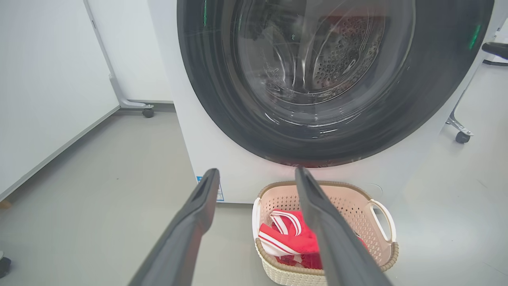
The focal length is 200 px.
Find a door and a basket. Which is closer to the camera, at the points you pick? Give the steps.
Door: at (222, 99), depth ≈ 37.7 cm
Basket: at (356, 210), depth ≈ 47.1 cm
Depths: 37.7 < 47.1
Closer: door
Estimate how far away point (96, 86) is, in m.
0.84
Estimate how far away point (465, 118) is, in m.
1.04
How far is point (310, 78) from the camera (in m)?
0.40
